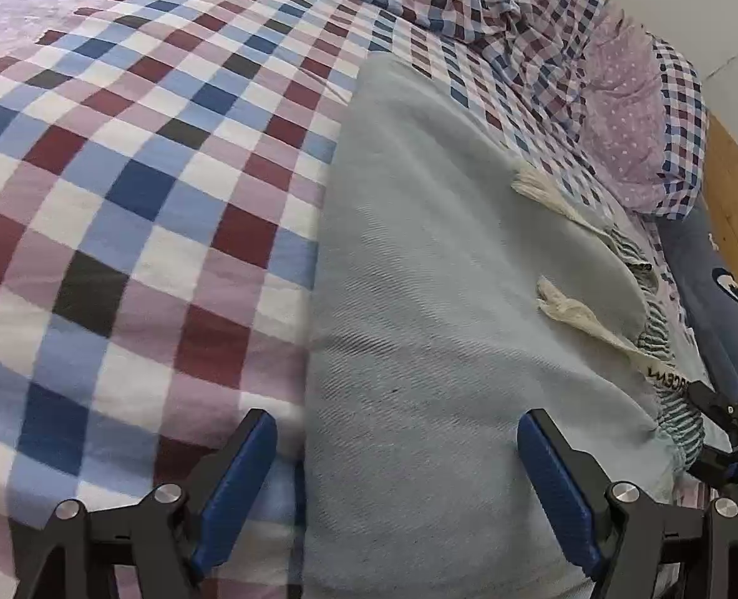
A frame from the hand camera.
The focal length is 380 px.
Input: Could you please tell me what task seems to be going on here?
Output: Folding a piece of fabric or clothing
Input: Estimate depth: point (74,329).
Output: about 10.1 cm
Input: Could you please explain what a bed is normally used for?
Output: A bed is normally used for sleeping or resting.
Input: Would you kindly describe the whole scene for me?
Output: A pale grey-blue piece of fabric with cream drawstring-like ties lies on a checked cloth in blue, dark red, pink and white. Bunched checked fabric and a pink dotted piece are near the top right. Dark gripper fingers with blue pads reach in from the bottom of the view.
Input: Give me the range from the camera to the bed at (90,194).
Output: about 11.8 cm
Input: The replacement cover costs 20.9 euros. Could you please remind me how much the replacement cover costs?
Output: 20.9 euros
